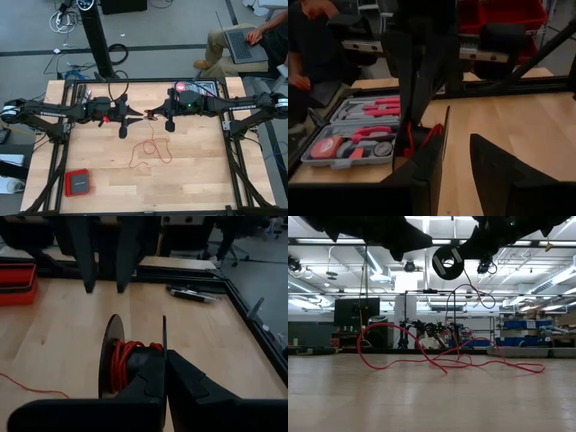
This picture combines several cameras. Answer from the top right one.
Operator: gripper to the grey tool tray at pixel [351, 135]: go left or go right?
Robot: Left
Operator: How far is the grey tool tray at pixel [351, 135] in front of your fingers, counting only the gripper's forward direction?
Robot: 32.8 cm
